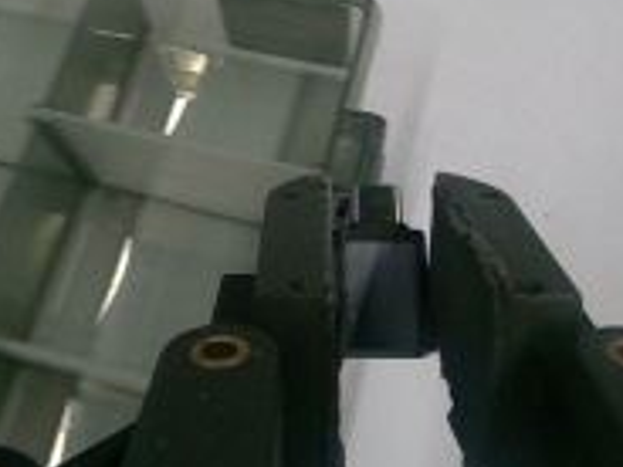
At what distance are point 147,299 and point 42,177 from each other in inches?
1.59

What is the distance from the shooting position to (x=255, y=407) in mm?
63

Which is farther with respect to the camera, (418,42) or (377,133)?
(418,42)

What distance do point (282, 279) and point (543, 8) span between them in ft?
0.557

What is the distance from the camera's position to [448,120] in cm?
20.4

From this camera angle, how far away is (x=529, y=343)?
0.222 feet

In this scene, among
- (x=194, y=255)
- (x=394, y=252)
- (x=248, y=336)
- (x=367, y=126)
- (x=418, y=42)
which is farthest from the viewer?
(x=418, y=42)

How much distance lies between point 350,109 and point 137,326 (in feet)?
0.250

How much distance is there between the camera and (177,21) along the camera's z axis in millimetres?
198

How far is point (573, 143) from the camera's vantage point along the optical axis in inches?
7.88

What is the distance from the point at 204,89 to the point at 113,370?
0.080 metres

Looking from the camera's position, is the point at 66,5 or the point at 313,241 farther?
the point at 66,5

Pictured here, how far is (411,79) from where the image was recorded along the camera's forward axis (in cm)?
20.8

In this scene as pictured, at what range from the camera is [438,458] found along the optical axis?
0.177 metres

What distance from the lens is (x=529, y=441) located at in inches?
2.79

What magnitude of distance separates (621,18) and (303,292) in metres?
0.179

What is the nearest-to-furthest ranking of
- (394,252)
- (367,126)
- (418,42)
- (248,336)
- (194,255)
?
1. (248,336)
2. (394,252)
3. (367,126)
4. (194,255)
5. (418,42)

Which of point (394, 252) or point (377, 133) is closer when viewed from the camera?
point (394, 252)

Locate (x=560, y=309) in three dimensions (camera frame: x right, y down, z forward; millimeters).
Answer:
(23, 7, 67)

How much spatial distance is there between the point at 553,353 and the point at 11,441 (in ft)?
0.490

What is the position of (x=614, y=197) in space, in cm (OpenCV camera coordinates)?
(8.1, -1.0, 19.5)

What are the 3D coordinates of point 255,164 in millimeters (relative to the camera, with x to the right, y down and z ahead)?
(-12, -15, 153)

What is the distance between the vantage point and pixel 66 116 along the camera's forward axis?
0.514 feet
